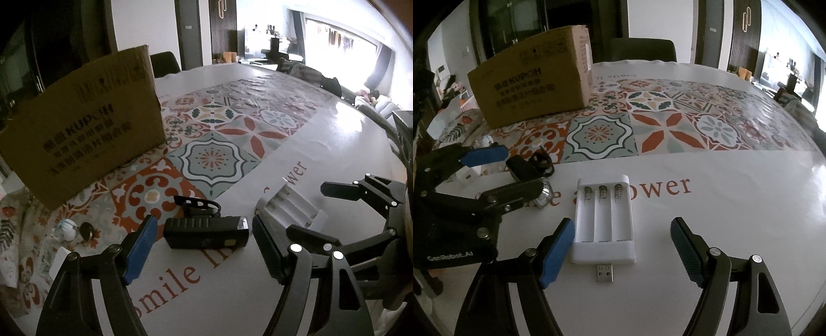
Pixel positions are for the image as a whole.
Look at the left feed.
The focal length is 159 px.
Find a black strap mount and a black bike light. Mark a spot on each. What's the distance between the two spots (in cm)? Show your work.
Black strap mount: at (199, 203), depth: about 15.1 cm
Black bike light: at (206, 232), depth: about 11.9 cm
Difference in the image plane: about 1.9 cm
Depth difference = 15.1 - 11.9 = 3.2 cm
Distance = sqrt(difference in the image plane^2 + depth difference^2) = sqrt(1.9^2 + 3.2^2) = 3.7 cm
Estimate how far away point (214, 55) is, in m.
2.203
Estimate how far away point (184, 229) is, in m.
0.121
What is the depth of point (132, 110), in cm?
17.3
